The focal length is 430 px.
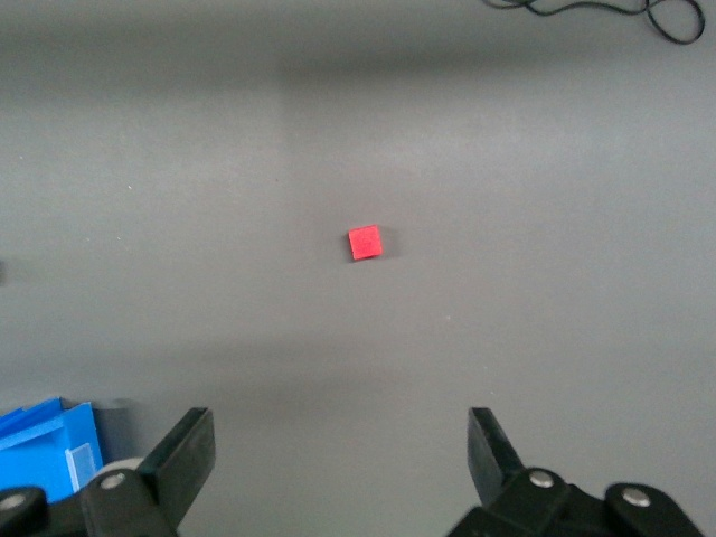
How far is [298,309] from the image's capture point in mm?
578

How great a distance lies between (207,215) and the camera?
566 mm

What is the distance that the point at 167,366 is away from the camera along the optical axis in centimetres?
59.3

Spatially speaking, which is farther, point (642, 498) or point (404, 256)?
point (404, 256)

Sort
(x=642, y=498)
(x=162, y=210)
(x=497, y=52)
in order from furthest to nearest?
(x=162, y=210), (x=497, y=52), (x=642, y=498)

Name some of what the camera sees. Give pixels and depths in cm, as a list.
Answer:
- red cube (364,242): 55.6 cm
- bin (46,449): 58.2 cm

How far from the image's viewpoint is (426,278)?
0.568 meters

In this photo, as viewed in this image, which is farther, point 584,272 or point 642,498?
point 584,272

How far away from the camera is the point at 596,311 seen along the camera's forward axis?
1.862 feet

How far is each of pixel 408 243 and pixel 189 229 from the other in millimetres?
288

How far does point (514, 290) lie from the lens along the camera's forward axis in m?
0.567

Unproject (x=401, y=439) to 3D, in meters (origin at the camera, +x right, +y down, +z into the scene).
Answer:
(0.055, 0.233, 0.596)

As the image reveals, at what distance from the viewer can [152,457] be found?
11.8 cm

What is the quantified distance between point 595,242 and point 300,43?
453 millimetres

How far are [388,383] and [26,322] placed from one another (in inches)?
19.96

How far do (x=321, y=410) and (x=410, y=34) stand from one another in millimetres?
501

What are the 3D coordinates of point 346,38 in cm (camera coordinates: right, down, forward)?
(-1.8, -28.8, 53.4)

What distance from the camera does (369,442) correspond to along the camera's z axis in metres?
0.598
